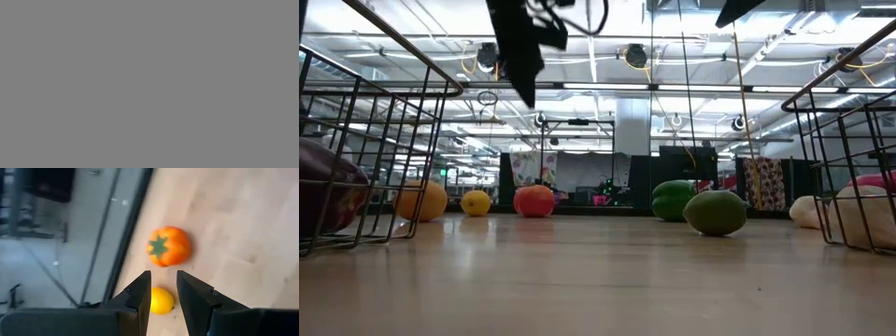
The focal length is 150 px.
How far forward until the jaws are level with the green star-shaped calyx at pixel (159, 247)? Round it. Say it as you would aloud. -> sixteen centimetres
